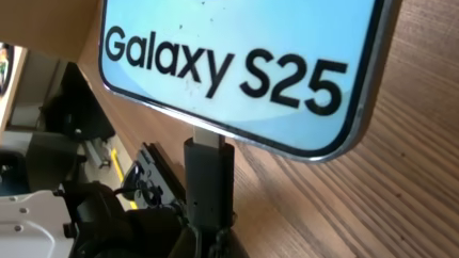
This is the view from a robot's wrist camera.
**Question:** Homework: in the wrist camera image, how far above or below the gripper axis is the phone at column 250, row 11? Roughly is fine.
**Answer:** You need 6 cm up.

